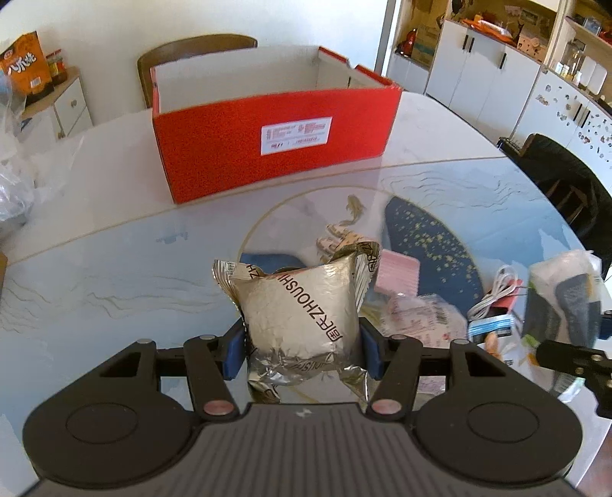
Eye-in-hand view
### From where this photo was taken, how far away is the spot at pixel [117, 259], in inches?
In camera coordinates, the spot at pixel [117, 259] has a depth of 9.5 in.

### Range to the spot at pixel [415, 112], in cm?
Along the camera's viewing axis, the spot at pixel [415, 112] is 49.8 cm out.

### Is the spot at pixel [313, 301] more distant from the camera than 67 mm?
Yes

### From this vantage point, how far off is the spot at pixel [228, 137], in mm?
Seen from the camera, the spot at pixel [228, 137] lies at a depth of 251 mm.

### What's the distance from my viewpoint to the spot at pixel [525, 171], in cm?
In this image, the depth of the spot at pixel [525, 171] is roughly 63.7 cm.

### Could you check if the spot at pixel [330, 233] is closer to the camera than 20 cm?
No

